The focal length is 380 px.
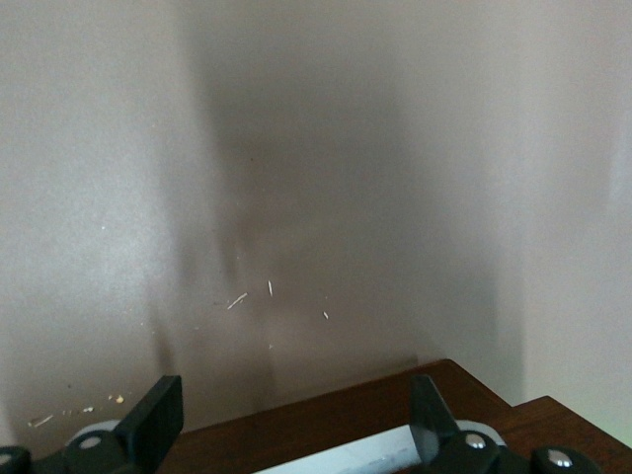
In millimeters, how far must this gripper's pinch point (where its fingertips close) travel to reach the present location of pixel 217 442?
120

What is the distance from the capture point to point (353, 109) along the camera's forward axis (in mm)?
265

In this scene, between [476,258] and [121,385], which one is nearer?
[121,385]

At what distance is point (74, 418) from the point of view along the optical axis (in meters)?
0.246

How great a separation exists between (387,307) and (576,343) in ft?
0.680

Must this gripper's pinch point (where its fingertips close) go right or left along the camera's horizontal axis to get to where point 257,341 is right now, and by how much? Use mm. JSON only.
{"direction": "left", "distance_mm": 34}

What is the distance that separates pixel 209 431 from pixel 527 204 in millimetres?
303

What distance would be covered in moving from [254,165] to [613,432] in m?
0.456

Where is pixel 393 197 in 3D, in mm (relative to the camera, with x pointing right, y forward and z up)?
(55, 285, 32)

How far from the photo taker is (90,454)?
3.98 inches

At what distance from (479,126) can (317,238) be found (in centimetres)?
15.4

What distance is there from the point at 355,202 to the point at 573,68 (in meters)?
0.216

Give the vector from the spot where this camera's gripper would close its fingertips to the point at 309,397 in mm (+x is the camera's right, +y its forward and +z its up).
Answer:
(3, 127, -57)

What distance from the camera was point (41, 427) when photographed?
0.793ft

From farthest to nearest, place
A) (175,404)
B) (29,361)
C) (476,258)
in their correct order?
(476,258) > (29,361) > (175,404)

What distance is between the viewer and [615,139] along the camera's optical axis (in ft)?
1.091

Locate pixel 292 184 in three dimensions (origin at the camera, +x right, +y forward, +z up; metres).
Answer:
(-0.018, 0.263, 0.039)

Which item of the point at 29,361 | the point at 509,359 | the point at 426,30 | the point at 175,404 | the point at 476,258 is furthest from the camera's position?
the point at 509,359

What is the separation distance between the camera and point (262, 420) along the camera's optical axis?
265mm

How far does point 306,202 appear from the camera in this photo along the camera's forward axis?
0.268m

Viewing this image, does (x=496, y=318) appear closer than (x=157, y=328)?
No

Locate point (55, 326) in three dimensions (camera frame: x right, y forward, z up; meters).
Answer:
(-0.163, 0.234, -0.053)

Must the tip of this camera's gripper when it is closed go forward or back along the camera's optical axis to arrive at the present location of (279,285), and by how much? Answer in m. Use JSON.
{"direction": "forward", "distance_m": 0.108}

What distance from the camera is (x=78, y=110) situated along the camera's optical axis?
21.9cm

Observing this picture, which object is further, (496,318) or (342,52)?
(496,318)

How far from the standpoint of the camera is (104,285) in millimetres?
239

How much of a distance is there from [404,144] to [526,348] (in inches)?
8.69
